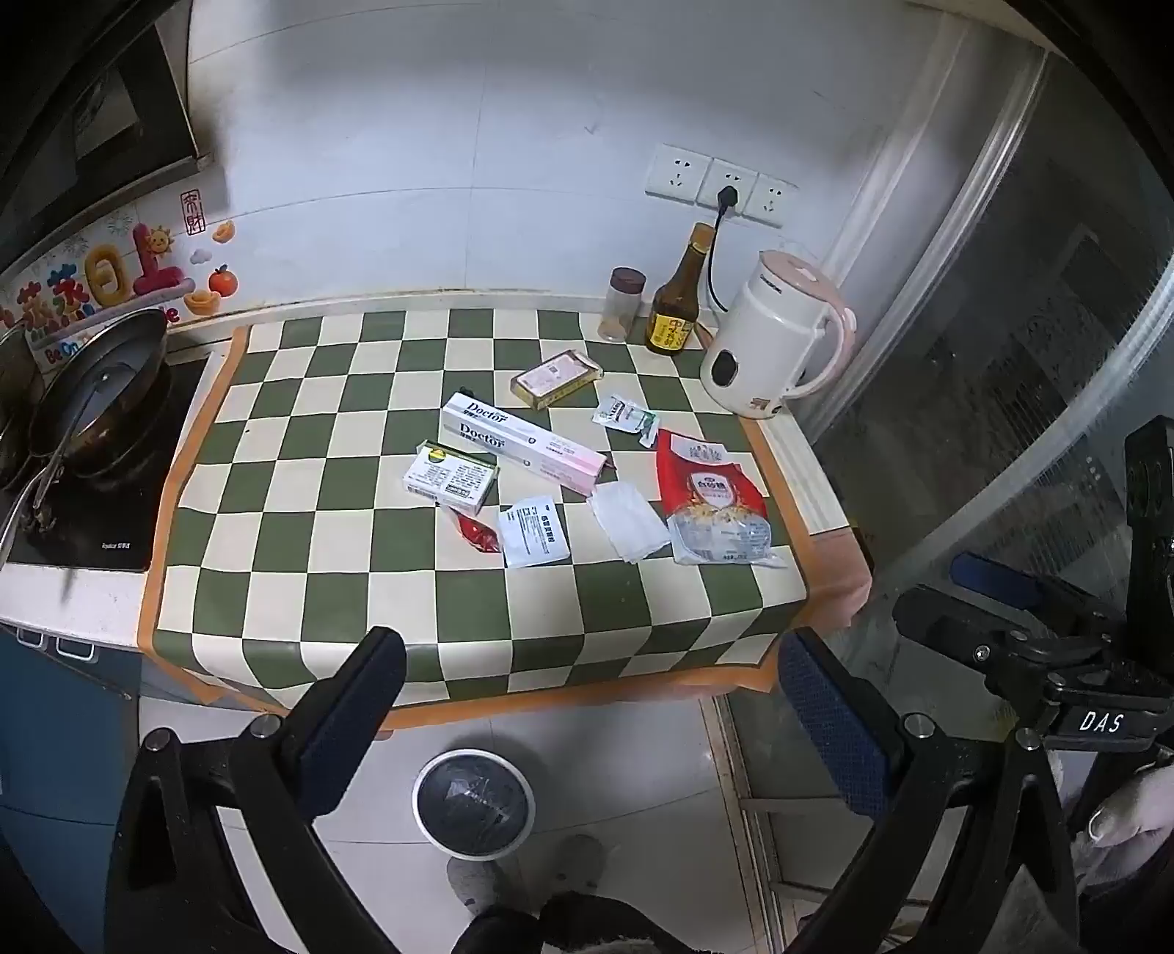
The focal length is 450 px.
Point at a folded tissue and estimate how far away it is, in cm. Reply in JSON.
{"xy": [632, 522], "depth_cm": 51.5}
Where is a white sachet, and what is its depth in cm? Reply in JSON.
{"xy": [534, 530], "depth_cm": 48.9}
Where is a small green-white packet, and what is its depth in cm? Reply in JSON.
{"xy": [626, 417], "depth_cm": 61.0}
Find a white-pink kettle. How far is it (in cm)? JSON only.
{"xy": [775, 335], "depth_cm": 55.1}
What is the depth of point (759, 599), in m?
0.499
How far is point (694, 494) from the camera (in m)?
0.557
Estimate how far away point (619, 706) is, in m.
1.146
